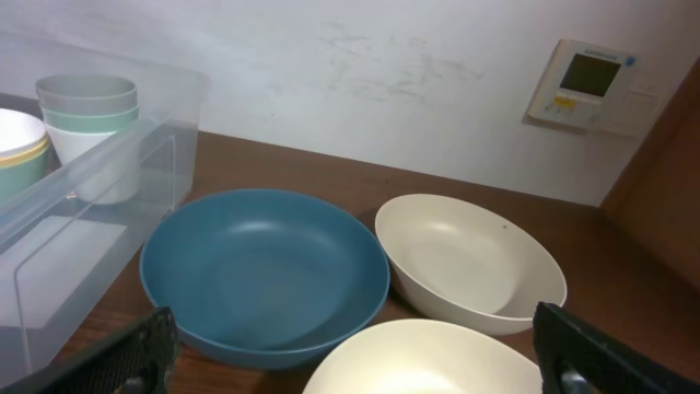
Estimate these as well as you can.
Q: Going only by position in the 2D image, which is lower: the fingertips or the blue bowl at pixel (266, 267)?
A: the fingertips
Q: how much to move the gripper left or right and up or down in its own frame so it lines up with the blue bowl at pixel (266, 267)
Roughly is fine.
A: left: 3 inches / down: 5 inches
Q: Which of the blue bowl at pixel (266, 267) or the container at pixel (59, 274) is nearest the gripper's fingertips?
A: the container
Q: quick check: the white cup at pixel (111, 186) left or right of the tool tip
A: left
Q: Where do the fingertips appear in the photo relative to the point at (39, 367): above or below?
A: above
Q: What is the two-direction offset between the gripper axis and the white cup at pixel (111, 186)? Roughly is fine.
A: left: 6 inches / down: 1 inch
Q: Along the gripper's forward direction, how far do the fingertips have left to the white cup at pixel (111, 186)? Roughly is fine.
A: 6 inches
